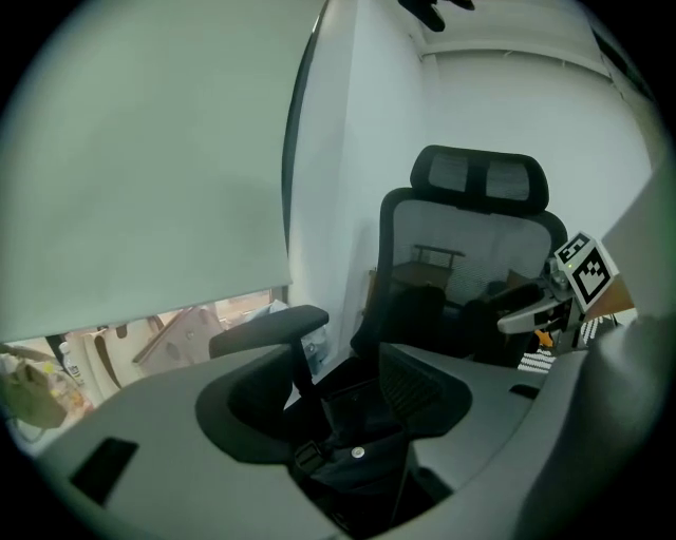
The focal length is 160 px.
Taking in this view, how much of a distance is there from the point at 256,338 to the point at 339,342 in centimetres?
50.0

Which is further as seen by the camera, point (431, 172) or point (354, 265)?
point (354, 265)

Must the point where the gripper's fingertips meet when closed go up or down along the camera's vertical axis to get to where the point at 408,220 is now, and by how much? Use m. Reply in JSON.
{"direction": "up", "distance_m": 0.203}

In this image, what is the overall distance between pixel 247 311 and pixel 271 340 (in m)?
0.44

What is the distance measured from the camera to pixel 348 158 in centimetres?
42.9

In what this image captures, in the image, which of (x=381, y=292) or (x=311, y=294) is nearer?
(x=381, y=292)

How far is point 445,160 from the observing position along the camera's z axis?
33.5cm

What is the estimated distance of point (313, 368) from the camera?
0.48 m

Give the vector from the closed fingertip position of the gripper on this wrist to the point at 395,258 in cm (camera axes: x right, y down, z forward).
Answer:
(16.7, -8.5, 36.7)

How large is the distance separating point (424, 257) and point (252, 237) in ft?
1.85

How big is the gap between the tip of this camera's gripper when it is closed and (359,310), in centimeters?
70.9

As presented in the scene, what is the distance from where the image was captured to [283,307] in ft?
2.04

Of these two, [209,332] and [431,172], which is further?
[209,332]

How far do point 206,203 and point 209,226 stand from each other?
0.07 m

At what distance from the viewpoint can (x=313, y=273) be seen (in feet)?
1.93

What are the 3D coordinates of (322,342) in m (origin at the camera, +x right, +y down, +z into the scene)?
(-0.057, 0.258, 0.529)

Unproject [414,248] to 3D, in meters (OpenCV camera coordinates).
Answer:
(0.231, -0.064, 0.458)

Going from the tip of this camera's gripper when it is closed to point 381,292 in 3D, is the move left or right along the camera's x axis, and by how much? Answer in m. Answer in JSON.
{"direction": "right", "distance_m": 0.125}

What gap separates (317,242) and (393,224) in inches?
10.13

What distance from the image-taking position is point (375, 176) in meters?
0.57

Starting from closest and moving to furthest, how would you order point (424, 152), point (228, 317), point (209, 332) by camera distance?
1. point (424, 152)
2. point (209, 332)
3. point (228, 317)

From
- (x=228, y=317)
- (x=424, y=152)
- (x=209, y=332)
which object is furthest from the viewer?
(x=228, y=317)

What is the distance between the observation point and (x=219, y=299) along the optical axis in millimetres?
459

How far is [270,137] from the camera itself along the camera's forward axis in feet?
1.46

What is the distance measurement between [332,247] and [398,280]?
23.2 centimetres

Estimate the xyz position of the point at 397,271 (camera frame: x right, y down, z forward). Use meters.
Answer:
(0.180, 0.007, 0.471)

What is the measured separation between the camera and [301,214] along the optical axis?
0.56 m
